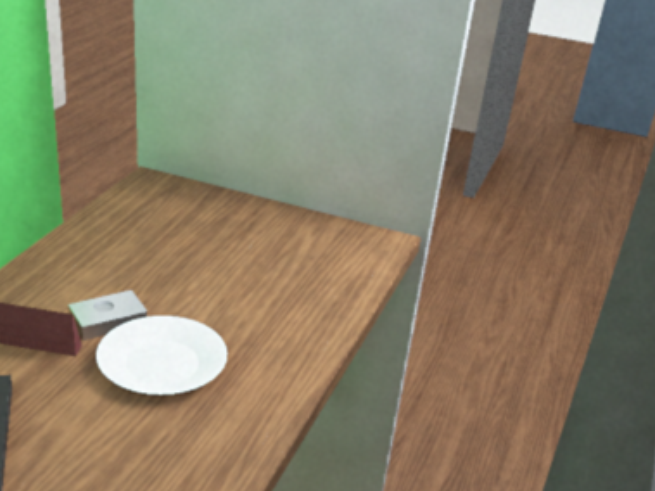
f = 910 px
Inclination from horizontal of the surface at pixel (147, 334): 23 deg
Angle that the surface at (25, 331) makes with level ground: 90 deg
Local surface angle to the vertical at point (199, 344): 67 deg
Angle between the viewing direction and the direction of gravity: 61 deg
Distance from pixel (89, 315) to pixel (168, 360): 5 inches
